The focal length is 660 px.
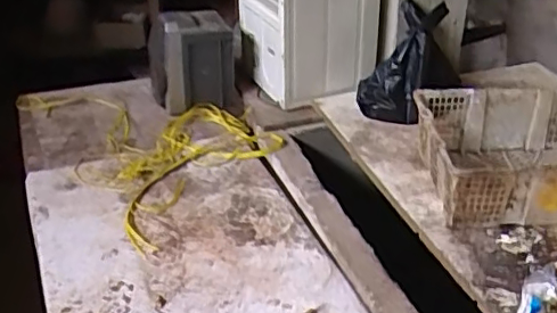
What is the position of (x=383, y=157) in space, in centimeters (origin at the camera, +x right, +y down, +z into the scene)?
(24.3, 0.3, 151.7)

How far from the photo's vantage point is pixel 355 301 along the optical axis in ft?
3.887

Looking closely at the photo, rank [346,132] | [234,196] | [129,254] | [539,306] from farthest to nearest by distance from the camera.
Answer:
[346,132], [234,196], [129,254], [539,306]

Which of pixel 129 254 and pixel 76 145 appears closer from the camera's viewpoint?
pixel 129 254

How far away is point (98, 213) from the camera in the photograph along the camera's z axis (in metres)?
1.397

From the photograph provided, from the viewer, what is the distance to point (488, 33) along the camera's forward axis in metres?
2.099

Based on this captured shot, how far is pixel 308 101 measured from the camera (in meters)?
1.657

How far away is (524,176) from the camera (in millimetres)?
1243

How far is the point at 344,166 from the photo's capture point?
161.9 centimetres

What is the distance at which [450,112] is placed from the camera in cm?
154.8

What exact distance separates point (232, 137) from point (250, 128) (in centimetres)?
6.5

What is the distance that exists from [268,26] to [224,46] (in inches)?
5.15

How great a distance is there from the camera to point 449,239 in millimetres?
1286

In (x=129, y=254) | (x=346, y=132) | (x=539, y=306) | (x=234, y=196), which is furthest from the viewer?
(x=346, y=132)

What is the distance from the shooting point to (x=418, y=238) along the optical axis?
132.9 cm

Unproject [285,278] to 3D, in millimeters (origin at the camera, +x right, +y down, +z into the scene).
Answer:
(13, 230, 1244)

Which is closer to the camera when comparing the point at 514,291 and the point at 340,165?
the point at 514,291

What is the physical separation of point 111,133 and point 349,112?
0.610 m

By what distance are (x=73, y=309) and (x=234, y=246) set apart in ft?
1.056

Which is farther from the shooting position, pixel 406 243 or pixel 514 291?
pixel 406 243

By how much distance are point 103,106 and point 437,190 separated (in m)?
0.941

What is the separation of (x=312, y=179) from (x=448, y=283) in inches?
15.61

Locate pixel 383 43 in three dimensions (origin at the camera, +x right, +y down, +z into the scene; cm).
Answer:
(26.2, -28.2, 163.5)
